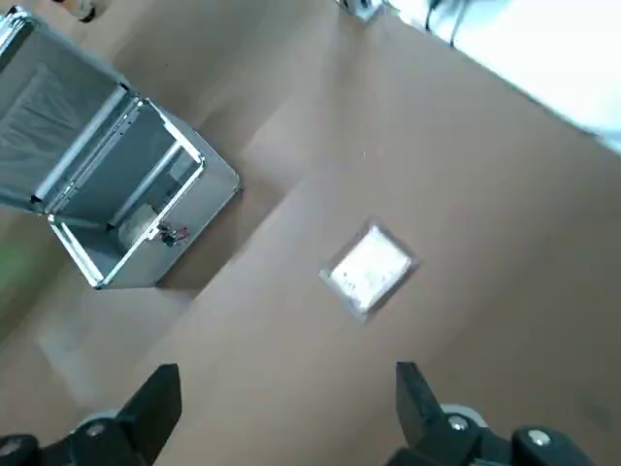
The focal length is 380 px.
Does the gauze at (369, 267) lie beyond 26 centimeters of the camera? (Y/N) Y
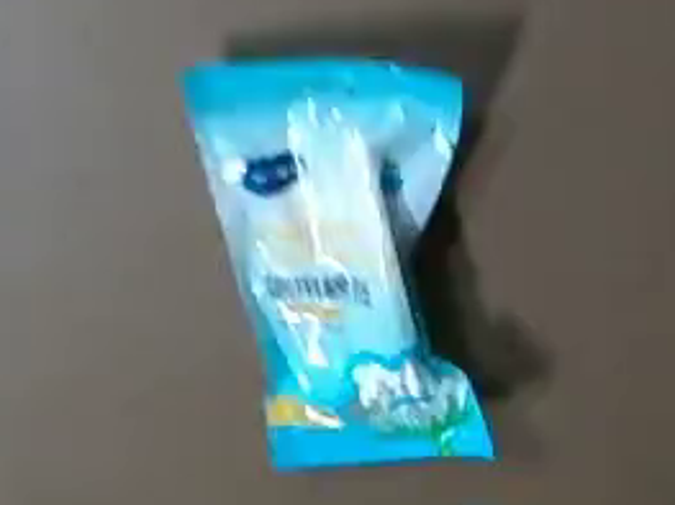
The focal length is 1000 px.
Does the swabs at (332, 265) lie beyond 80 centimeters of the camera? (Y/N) N
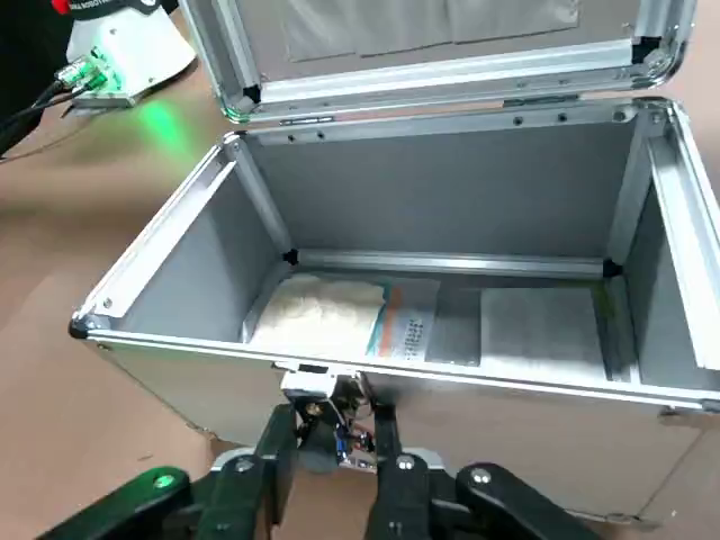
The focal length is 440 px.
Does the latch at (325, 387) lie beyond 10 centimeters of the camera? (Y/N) Y
